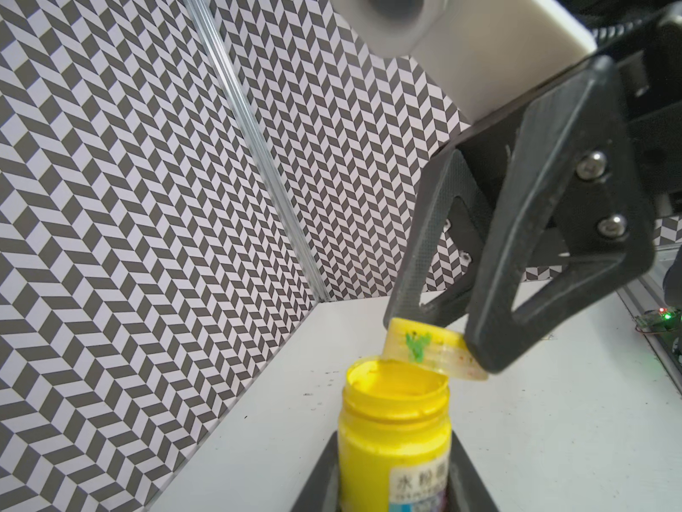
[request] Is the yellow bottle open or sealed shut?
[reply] Open
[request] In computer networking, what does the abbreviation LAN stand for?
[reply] Local area network
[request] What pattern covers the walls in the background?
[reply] The walls have a repeating zigzag pattern of dark grey and white slanted shapes.
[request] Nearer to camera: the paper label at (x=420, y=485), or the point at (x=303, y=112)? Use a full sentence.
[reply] In this photo, of the paper label at (x=420, y=485) and the point at (x=303, y=112), the one closer to the camera is the paper label at (x=420, y=485).
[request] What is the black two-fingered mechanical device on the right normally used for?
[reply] Gripping and moving objects
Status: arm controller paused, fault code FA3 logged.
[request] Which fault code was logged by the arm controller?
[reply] FA3
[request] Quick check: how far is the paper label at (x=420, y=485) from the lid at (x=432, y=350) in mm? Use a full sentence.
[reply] A straight line from the paper label at (x=420, y=485) to the lid at (x=432, y=350) would be 30 millimetres long.
